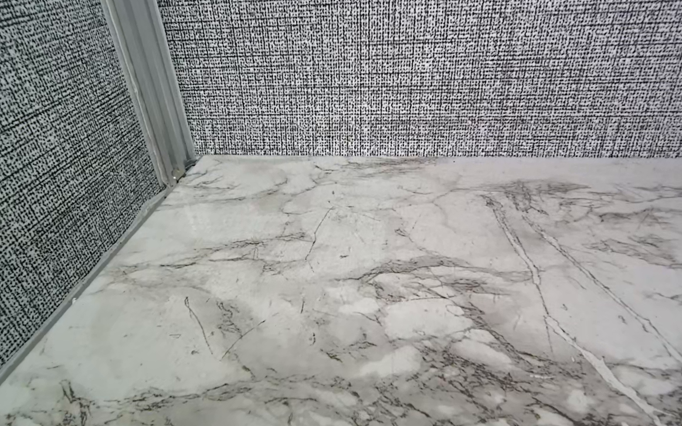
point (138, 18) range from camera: 0.45 meters
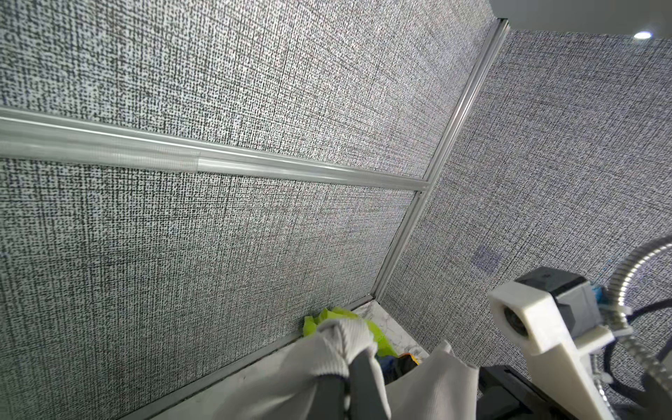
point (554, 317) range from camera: 0.13 meters
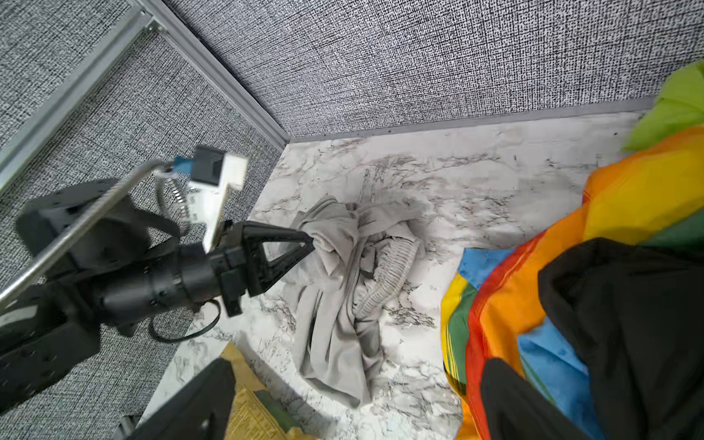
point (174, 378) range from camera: 0.60 meters
